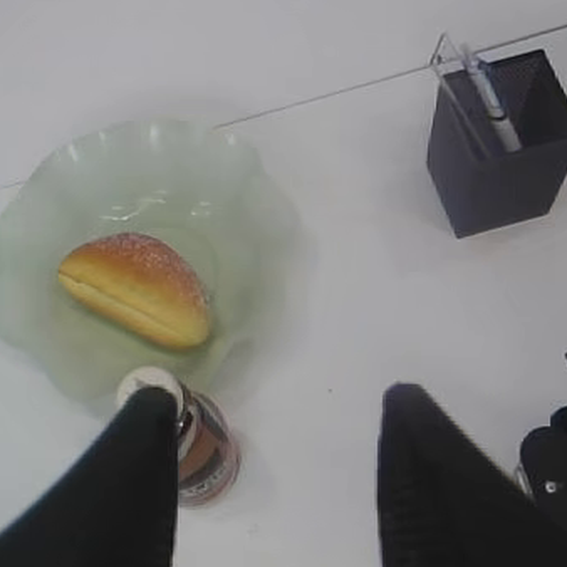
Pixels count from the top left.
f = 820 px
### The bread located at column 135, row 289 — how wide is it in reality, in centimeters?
6.2 centimeters

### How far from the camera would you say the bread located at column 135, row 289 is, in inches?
21.6 inches

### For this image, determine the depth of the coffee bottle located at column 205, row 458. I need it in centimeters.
46.2 centimeters

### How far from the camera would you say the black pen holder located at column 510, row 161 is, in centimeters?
52.3 centimeters

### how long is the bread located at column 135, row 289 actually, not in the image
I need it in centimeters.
10.8 centimeters

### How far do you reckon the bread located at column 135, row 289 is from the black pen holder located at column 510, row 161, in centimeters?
25.7 centimeters

